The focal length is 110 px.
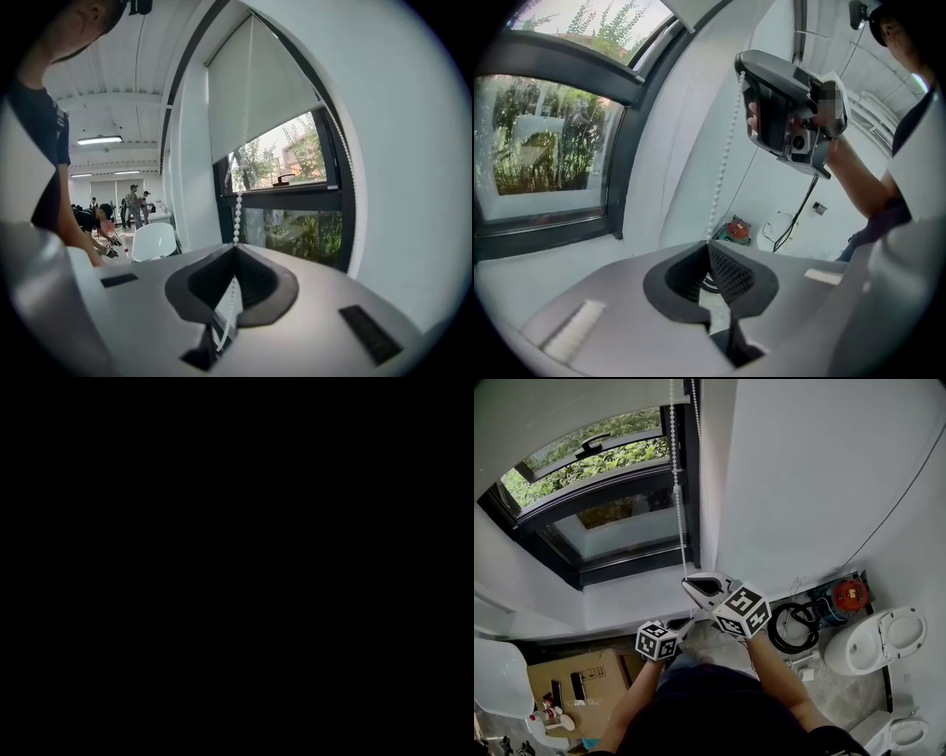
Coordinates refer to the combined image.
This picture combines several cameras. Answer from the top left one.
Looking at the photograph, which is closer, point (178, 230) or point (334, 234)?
point (334, 234)

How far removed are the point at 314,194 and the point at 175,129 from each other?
6.296ft

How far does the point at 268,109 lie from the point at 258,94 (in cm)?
12.8

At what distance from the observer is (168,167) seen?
9.591ft

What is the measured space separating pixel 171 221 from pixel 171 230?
0.615 metres

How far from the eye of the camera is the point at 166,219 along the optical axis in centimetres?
206.5

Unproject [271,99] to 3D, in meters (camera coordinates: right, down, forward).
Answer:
(0.140, -0.376, 0.379)

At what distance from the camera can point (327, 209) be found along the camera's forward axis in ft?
1.012

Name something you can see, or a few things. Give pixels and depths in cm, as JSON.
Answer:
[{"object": "roller blind", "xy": [251, 96], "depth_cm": 45.6}]

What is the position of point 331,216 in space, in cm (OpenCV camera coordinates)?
(44.4, 12.8, 42.2)

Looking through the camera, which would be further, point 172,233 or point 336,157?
point 172,233

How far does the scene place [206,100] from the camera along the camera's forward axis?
2.642 ft

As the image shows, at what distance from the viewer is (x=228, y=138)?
0.637 meters

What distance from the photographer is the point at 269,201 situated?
495mm

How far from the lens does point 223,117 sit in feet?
2.132

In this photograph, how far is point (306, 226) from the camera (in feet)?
1.729

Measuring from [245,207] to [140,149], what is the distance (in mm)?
3816
